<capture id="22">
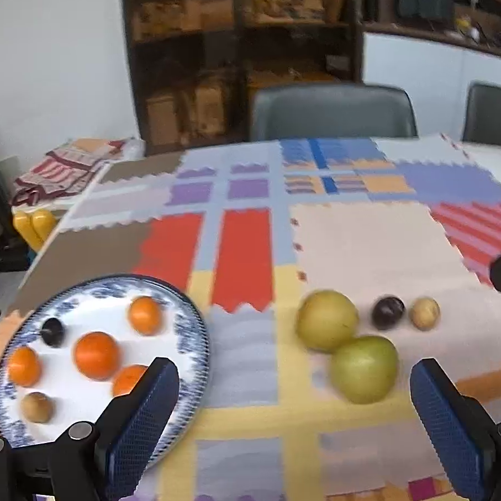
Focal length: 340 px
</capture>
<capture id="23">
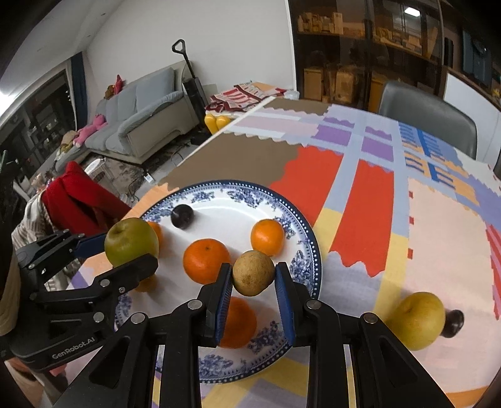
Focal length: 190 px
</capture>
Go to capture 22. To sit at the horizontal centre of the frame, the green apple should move left.
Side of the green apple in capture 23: left.
